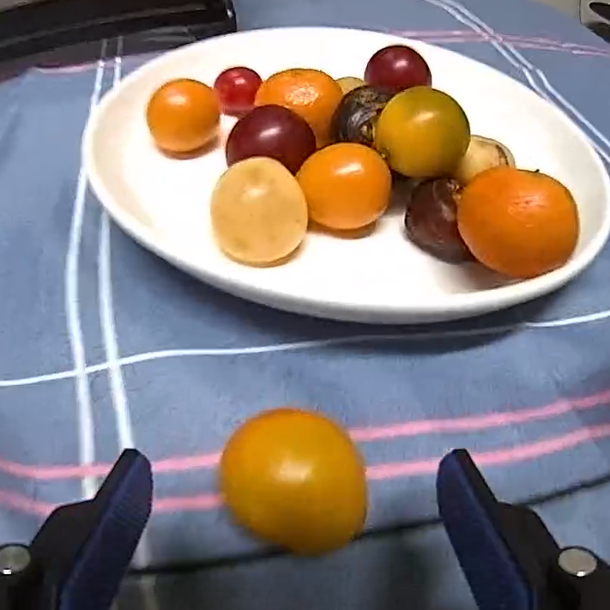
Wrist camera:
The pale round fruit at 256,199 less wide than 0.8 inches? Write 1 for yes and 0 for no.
0
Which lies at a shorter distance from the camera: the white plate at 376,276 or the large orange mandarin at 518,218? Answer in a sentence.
The large orange mandarin is closest.
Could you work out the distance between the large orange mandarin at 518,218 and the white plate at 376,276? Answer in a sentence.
That's roughly 2.4 inches.
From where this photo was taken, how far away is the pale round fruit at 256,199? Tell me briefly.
Maybe 7.2 inches.
